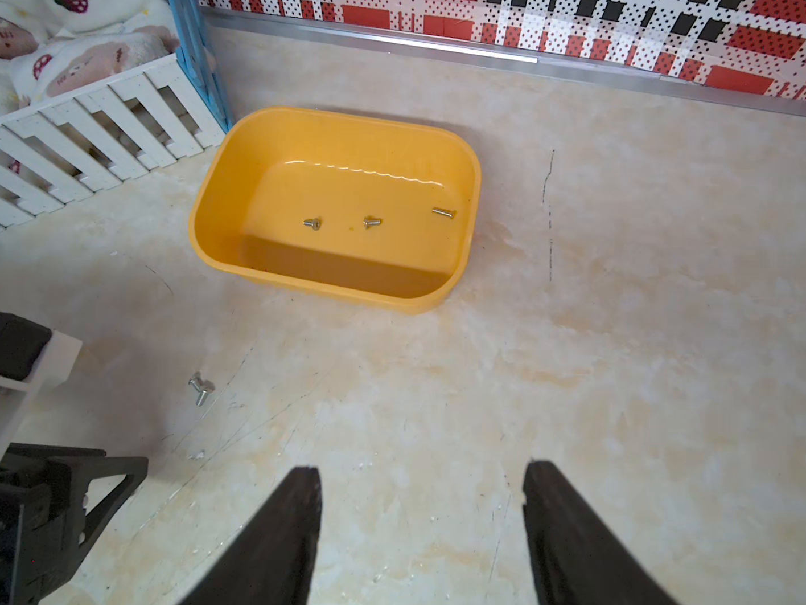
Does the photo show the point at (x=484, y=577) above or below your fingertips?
Below.

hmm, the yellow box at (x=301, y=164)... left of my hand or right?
Left!

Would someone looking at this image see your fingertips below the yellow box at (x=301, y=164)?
Yes.

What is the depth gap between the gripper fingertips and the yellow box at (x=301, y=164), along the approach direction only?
Roughly 36.6 centimetres.

